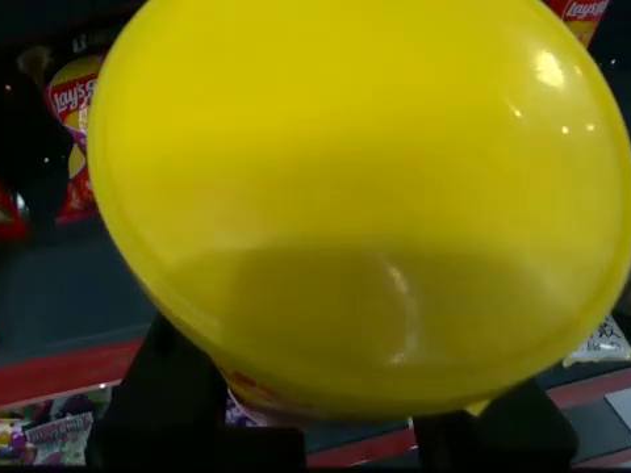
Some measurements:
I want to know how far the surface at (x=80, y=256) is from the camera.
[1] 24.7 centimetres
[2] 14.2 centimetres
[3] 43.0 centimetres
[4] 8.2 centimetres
3
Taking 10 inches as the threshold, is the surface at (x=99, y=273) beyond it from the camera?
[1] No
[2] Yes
2
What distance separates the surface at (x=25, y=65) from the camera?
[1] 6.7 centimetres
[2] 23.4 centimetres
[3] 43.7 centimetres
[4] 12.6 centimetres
3
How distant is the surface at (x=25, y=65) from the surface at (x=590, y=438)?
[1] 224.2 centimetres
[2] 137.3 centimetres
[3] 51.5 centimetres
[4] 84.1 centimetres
2
